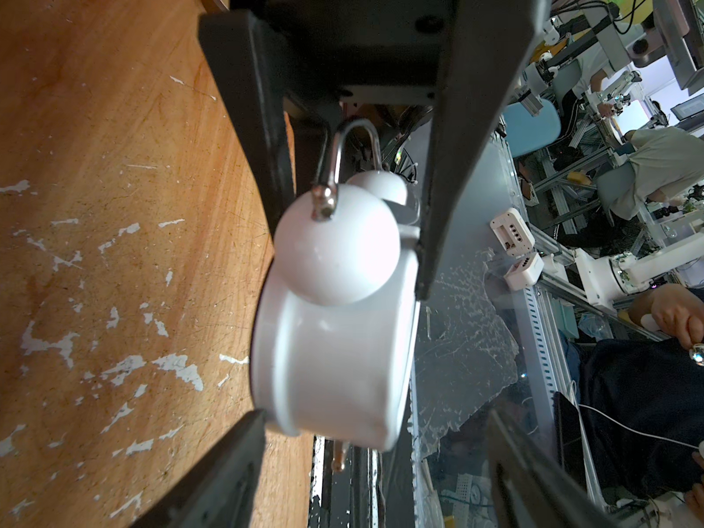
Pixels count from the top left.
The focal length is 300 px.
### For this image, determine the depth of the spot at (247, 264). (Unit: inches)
Approximately 11.1in.

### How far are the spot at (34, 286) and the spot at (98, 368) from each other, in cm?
It comes to 6.2cm.

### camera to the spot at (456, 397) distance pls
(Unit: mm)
About 379mm.

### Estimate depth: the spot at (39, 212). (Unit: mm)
I'd say 215mm.

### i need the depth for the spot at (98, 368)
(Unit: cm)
The camera is 20.6cm from the spot at (98, 368).

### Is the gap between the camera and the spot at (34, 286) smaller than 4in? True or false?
False.

